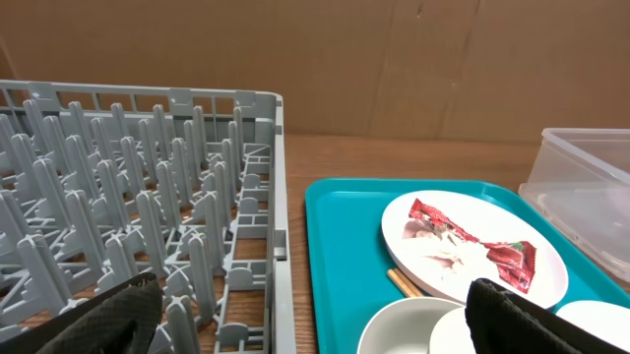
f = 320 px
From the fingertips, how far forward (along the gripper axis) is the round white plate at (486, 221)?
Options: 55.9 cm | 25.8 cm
25.8 cm
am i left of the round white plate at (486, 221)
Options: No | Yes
Yes
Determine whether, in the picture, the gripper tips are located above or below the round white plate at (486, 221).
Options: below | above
below
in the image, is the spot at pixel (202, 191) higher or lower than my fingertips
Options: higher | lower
higher
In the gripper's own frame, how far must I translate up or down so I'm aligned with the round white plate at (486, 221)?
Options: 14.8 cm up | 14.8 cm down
14.8 cm down
